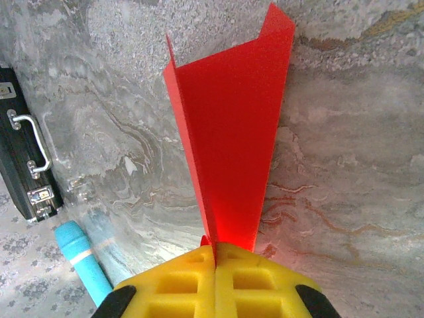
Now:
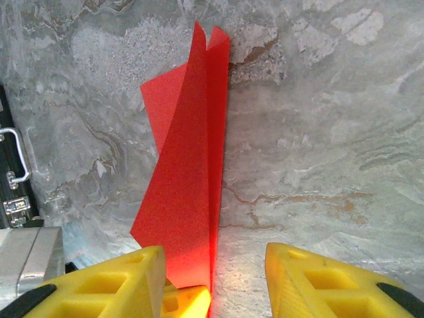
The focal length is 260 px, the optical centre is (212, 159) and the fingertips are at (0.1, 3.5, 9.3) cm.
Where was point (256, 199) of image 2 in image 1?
[360, 229]
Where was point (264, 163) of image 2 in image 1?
[380, 186]
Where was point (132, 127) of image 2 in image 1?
[169, 122]
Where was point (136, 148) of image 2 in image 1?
[175, 147]
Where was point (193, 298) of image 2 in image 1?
out of view
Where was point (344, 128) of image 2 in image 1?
out of view
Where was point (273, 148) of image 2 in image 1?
[402, 166]
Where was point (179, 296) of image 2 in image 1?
out of view
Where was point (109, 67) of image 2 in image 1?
[137, 47]
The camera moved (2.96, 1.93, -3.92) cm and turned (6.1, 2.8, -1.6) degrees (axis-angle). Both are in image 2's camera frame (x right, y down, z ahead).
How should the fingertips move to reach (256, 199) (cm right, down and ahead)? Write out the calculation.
Match in image 1: (360, 229)
Lens distortion: small
Without the rotation = (360, 229) rotated by (-6.1, -2.8, 1.6) degrees = (346, 261)
Parallax in x = 346 - 256 = 90 px
Pixels from centre = 346 - 212 = 134 px
Depth = (focal length * move right - pixels from centre * move ahead) / parallax = (260 * 2.96 - 134 * (-3.92)) / 90 = (769.6 - (-525.28)) / 90 = 1294.88 / 90 = 14.4 cm
Right of the camera = (x - centre x) * depth / focal length = (256 - 212) * 14.4 / 260 = 2.4 cm
Down from the camera = (y - centre y) * depth / focal length = (199 - 159) * 14.4 / 260 = 2.2 cm
From the fingertips = (right, down, depth) - fingertips = (2.4, 2.2, 14.4) - (0.1, 3.5, 9.3) = (2.3, -1.3, 5.1) cm
Is that point where the fingertips would close? no
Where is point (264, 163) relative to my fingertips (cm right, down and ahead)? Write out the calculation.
Match in image 1: (380, 186)
Lens distortion: small
Without the rotation = (380, 186) rotated by (-6.1, -2.8, 1.6) degrees = (364, 218)
Parallax in x = 364 - 264 = 100 px
Pixels from centre = 364 - 212 = 152 px
Depth = (focal length * move right - pixels from centre * move ahead) / parallax = (260 * 2.96 - 152 * (-3.92)) / 100 = (769.6 - (-595.84)) / 100 = 1365.44 / 100 = 13.7 cm
Right of the camera = (x - centre x) * depth / focal length = (264 - 212) * 13.7 / 260 = 2.7 cm
Down from the camera = (y - centre y) * depth / focal length = (163 - 159) * 13.7 / 260 = 0.2 cm
From the fingertips = (right, down, depth) - fingertips = (2.7, 0.2, 13.7) - (0.1, 3.5, 9.3) = (2.6, -3.3, 4.4) cm
Is that point where the fingertips would close? no
